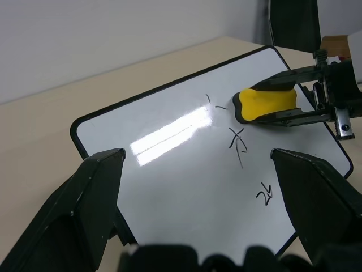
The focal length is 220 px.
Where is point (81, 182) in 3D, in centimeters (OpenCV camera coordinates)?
(-3.0, 1.4, 6.7)

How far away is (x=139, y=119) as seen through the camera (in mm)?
189

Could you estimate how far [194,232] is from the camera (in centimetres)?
17.6

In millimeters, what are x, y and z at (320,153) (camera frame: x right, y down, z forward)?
(163, 19, 256)

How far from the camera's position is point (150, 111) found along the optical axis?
196 millimetres

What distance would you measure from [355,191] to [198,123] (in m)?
0.154

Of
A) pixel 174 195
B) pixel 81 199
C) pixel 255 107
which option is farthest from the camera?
pixel 255 107

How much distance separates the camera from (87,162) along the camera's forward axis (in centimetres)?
7.6

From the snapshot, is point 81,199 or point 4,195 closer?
point 81,199

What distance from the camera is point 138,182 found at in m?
0.172

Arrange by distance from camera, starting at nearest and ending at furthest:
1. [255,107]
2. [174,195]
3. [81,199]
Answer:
1. [81,199]
2. [174,195]
3. [255,107]

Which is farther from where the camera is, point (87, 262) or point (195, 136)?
point (195, 136)

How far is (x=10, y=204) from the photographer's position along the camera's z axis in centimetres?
26.2

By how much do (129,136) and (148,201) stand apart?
0.175 feet

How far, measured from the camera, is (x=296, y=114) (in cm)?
21.5

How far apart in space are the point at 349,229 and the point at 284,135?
20.1 cm

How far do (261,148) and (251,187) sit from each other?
0.046 metres

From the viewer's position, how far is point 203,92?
0.228 m

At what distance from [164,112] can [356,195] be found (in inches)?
6.20

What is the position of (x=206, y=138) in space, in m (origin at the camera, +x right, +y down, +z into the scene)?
(0.024, 0.001, 0.211)

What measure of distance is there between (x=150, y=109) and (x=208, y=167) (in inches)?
2.88

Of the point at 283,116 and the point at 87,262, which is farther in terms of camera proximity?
the point at 283,116

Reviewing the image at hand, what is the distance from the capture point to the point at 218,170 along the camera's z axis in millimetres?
204
